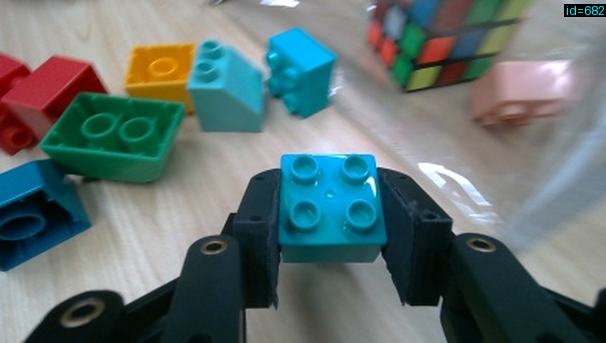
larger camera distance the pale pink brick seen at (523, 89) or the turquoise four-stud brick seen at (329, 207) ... the pale pink brick
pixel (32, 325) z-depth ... 107 millimetres
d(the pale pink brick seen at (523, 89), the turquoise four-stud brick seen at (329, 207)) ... 120 millimetres
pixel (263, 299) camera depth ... 72 millimetres
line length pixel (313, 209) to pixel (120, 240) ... 87 millimetres
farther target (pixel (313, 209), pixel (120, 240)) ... pixel (120, 240)
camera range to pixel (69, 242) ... 123 millimetres
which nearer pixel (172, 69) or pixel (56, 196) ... pixel (56, 196)
